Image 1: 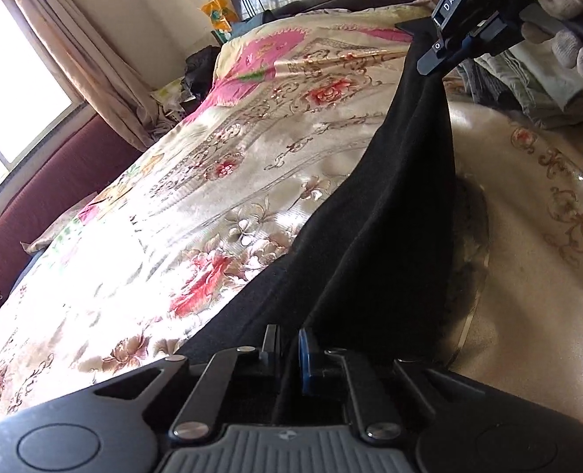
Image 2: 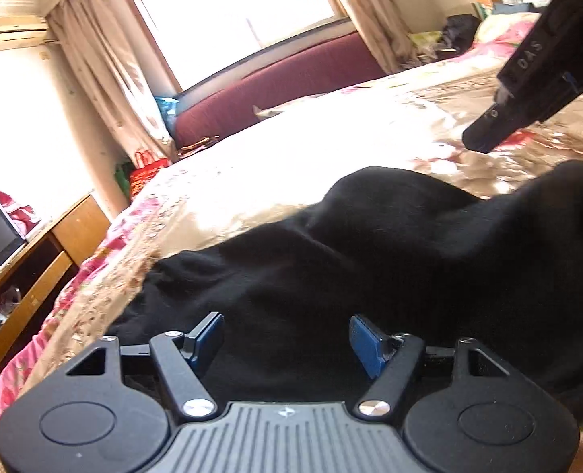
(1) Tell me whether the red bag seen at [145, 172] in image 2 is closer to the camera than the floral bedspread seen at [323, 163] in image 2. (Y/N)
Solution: N.
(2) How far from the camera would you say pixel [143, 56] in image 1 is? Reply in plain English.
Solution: About 177.6cm.
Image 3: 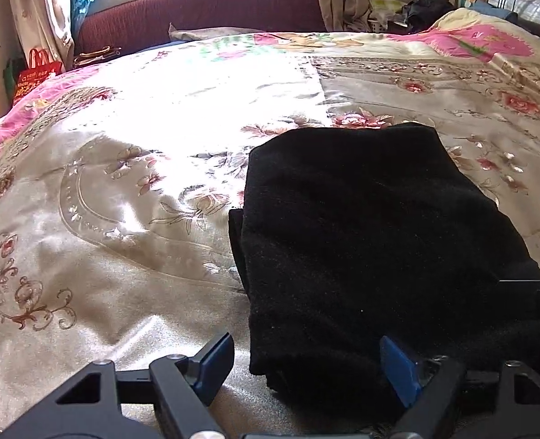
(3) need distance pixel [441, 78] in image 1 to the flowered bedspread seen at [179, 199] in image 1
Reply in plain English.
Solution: That's roughly 47.1cm.
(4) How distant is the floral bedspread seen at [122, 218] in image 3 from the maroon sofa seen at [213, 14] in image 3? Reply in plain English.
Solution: Around 193.5cm.
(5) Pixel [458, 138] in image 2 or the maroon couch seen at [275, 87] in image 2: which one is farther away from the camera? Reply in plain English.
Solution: I'd go with the maroon couch seen at [275, 87] in image 2.
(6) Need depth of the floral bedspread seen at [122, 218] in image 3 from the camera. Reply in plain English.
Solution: Roughly 30.9cm.
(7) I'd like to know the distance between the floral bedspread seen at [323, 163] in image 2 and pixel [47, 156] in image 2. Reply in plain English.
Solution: Looks like 191.8cm.
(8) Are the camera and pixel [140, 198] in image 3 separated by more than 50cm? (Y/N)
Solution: N.
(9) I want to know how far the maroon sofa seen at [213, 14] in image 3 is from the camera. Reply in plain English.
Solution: Close to 176.9cm.
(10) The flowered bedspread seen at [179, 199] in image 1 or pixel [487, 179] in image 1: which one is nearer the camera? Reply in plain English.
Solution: That would be pixel [487, 179] in image 1.
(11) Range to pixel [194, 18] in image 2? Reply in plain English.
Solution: Roughly 179.7cm from the viewpoint.
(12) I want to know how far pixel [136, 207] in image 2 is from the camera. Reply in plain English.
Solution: 84.8cm.
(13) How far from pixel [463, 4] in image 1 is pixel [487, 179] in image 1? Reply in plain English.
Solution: Straight line: 15.6cm.
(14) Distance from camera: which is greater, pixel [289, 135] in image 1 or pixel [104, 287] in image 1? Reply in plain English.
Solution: Pixel [289, 135] in image 1 is more distant.
